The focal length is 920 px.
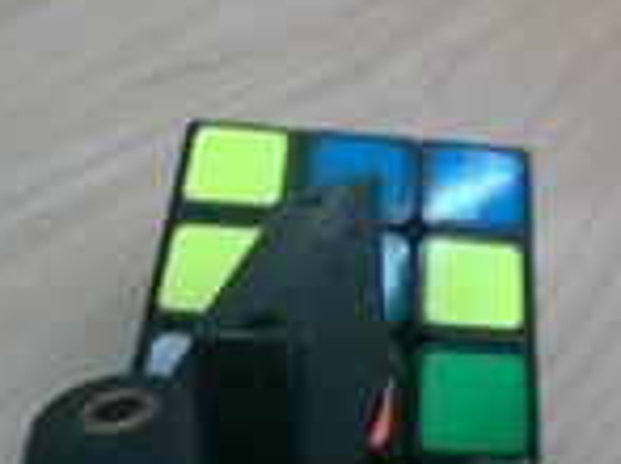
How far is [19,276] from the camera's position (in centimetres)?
20.4

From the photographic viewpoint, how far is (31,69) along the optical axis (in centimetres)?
23.6

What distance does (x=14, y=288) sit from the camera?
0.203 m

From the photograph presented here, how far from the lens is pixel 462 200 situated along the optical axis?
144 mm

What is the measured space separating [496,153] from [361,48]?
9.9 cm

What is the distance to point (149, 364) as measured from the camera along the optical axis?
11.4cm

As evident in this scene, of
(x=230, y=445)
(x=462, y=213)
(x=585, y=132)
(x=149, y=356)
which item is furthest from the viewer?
(x=585, y=132)

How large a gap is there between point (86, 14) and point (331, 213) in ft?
0.552

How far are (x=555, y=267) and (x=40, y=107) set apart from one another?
0.125m

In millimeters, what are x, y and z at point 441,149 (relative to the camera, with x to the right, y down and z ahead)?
(22, -13, 149)

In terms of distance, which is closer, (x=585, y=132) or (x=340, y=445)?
(x=340, y=445)

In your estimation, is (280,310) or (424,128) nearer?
(280,310)

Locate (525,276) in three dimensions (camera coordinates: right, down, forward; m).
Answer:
(0.033, 0.007, 0.137)

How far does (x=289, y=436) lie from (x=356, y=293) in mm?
20

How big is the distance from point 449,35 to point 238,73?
0.056 metres

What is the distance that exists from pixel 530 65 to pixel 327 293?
0.170 m

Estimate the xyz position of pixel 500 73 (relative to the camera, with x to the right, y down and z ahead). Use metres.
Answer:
(0.049, -0.041, 0.234)

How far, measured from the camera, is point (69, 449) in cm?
7.1

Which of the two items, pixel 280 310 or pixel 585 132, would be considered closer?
pixel 280 310

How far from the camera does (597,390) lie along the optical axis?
18.5cm

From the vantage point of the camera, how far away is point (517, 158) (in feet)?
0.484

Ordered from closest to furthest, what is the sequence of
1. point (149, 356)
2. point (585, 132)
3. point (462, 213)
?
point (149, 356)
point (462, 213)
point (585, 132)

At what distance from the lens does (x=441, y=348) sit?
132mm
